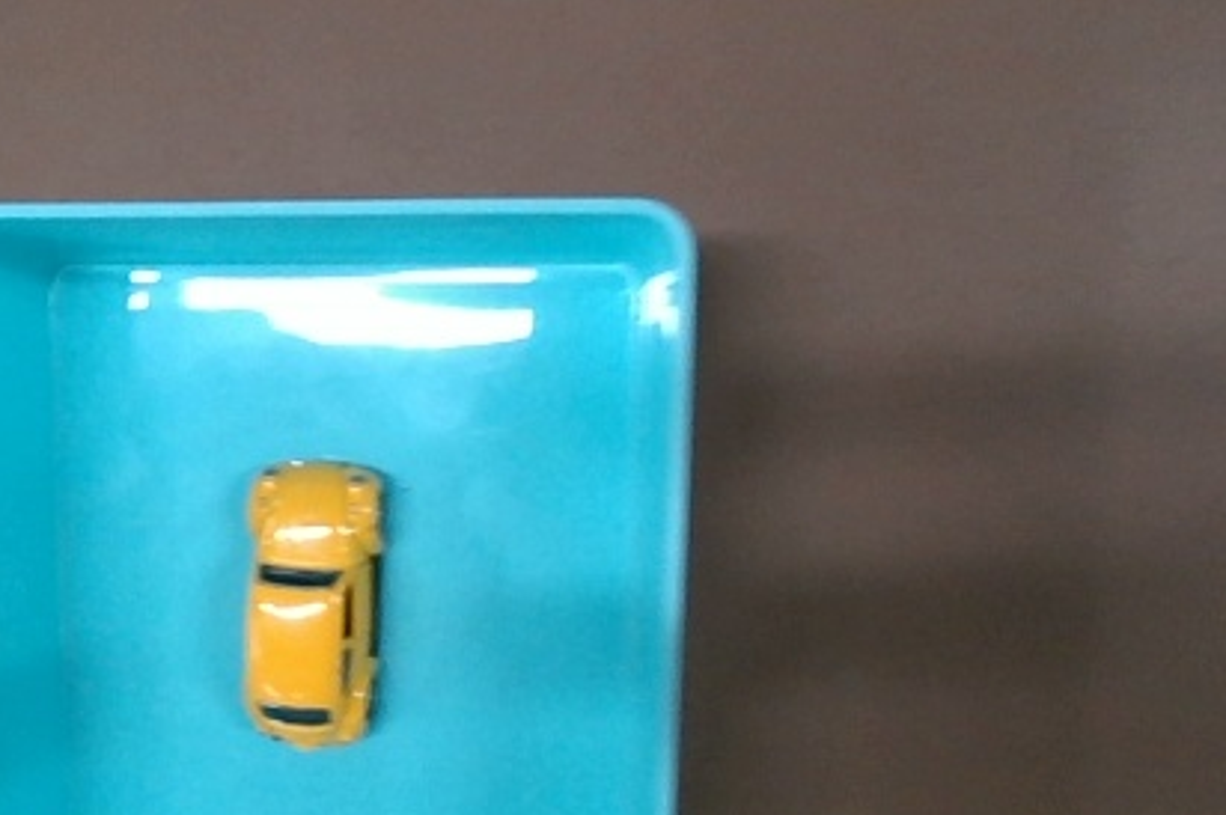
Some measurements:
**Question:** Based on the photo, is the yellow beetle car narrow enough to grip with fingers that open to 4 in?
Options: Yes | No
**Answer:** Yes

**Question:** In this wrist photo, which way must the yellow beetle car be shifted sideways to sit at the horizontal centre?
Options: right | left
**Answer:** right

